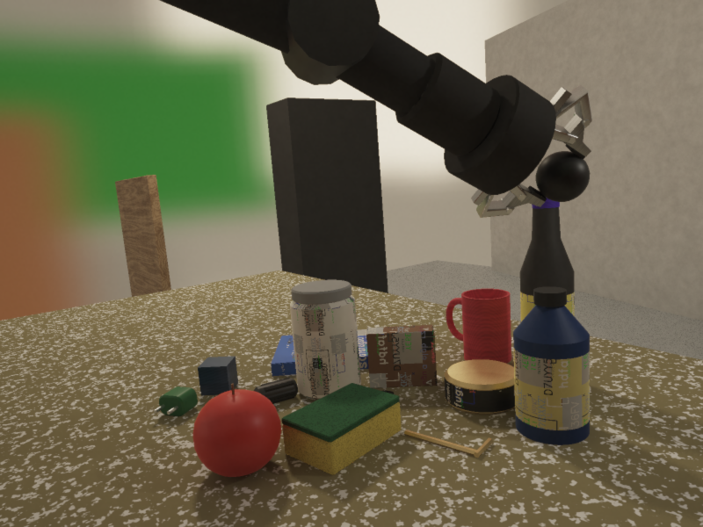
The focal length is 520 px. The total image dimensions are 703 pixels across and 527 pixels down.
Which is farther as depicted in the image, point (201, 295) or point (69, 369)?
point (201, 295)

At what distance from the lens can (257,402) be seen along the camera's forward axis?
47.4 centimetres

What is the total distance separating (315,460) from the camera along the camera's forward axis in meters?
0.479

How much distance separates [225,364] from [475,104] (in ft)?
1.546

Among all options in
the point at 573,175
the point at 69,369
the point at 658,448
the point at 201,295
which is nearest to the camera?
the point at 573,175

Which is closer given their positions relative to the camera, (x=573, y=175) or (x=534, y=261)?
(x=573, y=175)

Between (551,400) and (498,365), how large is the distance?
0.122m

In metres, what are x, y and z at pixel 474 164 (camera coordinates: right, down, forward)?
(0.086, -0.069, 0.360)

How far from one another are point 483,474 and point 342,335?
0.753 ft

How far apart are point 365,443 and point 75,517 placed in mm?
256

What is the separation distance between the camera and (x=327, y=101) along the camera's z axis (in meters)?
2.361

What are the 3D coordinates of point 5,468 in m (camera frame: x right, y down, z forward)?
(-0.350, 0.208, 0.526)

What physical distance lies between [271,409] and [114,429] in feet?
0.776

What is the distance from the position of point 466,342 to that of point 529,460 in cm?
26.0

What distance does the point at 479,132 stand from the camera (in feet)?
1.162

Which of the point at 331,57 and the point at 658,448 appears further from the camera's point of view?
the point at 658,448

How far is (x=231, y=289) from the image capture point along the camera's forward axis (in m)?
1.369

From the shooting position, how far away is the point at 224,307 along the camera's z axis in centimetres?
116.3

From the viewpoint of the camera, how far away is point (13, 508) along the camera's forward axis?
456mm

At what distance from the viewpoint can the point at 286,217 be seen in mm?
2412

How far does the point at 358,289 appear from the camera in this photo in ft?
4.100

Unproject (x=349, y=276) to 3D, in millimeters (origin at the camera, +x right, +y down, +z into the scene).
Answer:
(-11, 62, 2518)

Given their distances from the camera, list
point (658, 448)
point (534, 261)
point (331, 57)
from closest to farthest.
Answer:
point (331, 57), point (658, 448), point (534, 261)
